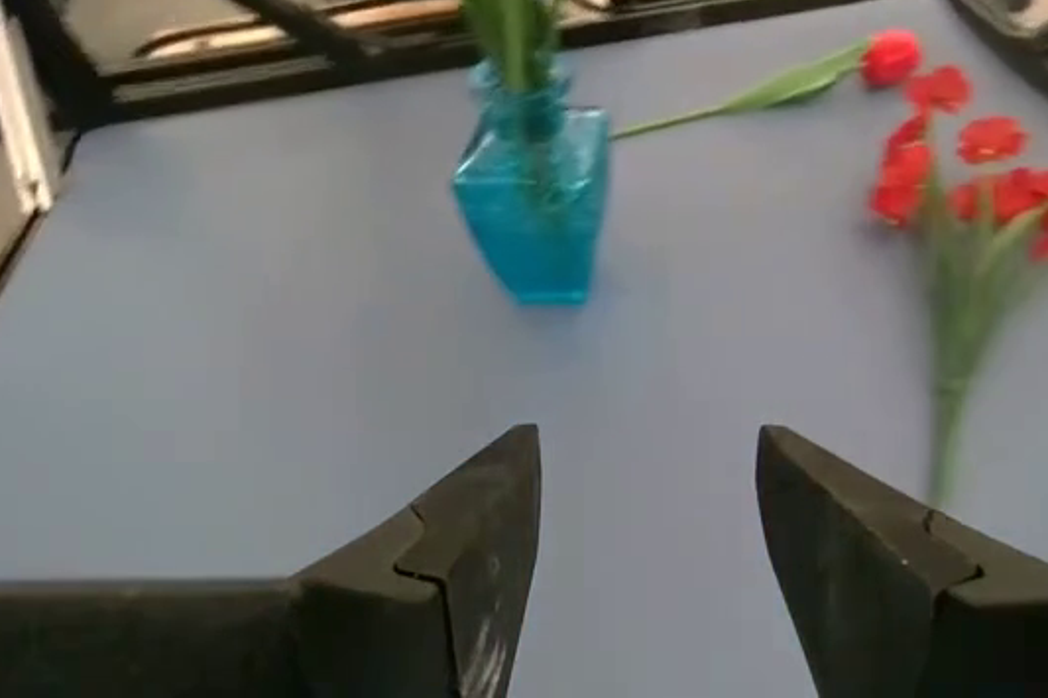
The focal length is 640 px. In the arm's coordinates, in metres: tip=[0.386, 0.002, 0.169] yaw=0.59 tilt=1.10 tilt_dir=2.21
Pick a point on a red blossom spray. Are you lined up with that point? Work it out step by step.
Red blossom spray: pixel (988, 197)
Spot straight below the gripper: below the image
Gap right in the image ≈ 0.204 m
Gap up in the image ≈ 0.249 m
Image right, in the arm's axes = (cos(yaw), sin(yaw)) = (cos(0.59), sin(0.59)) = (0.831, 0.556)
Image up, in the arm's axes = (-sin(yaw), cos(yaw)) = (-0.556, 0.831)
Move = gap right * image right + gap up * image up = 0.204 * (0.831, 0.556) + 0.249 * (-0.556, 0.831) = (0.031, 0.320) m
Goal = tip + move = (0.386, 0.002) + (0.031, 0.320) = (0.417, 0.322) m
Length of the move = sqrt(0.031^2 + 0.320^2) = 0.321 m
Lined up (within 0.02 m)? 0.321 >= 0.02, so no
